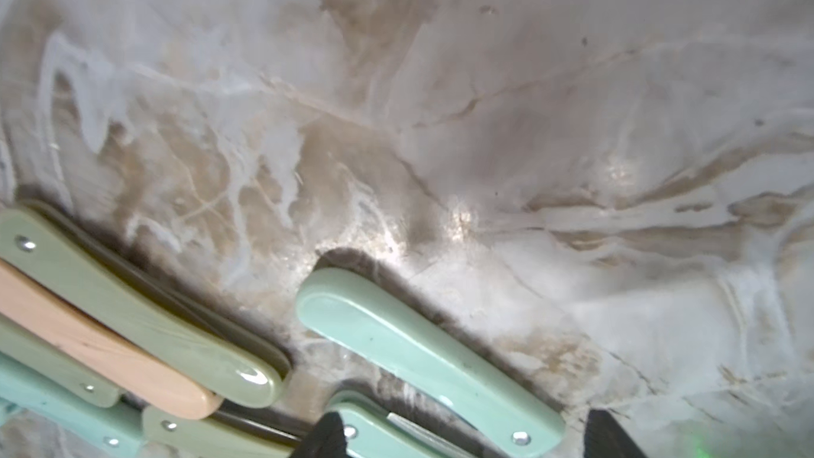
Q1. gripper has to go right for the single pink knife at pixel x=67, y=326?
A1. No.

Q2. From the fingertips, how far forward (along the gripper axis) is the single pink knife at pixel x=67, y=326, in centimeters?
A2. I'd say 3.9 centimeters.

